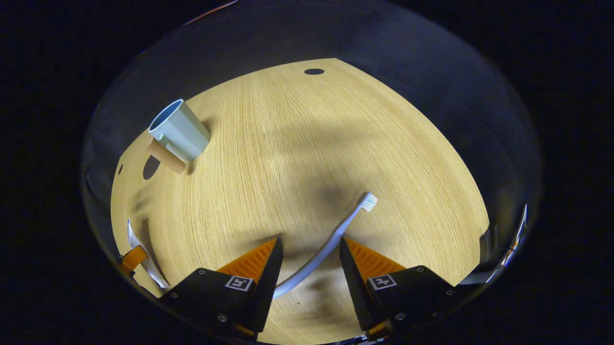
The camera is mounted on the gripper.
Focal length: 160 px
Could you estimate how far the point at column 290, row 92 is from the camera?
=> About 10.5 inches.
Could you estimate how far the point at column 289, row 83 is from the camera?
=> About 11.3 inches.
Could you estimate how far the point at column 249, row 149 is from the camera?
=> About 8.2 inches.
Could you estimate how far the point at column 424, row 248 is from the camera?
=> About 5.0 inches.
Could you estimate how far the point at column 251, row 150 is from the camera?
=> About 8.2 inches.
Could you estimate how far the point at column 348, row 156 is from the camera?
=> About 7.4 inches.
